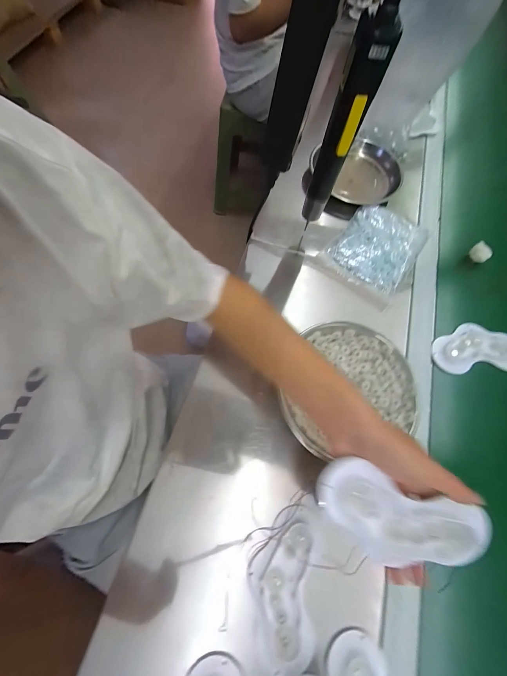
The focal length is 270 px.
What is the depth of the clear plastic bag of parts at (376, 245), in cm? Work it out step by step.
Edges: (344, 229), (413, 267)
Real span: about 14.2 cm
Apparent span = sqrt((413 - 344)^2 + (267 - 229)^2) = 79 px
Distance from the camera = focal length * real span / apparent span = 270 * 14.2 / 79 = 48.5 cm
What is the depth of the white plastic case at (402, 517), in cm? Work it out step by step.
Edges: (316, 483), (486, 551)
Real span: about 16.8 cm
Apparent span = sqrt((486 - 316)^2 + (551 - 483)^2) = 183 px
Distance from the camera = focal length * real span / apparent span = 270 * 16.8 / 183 = 24.8 cm
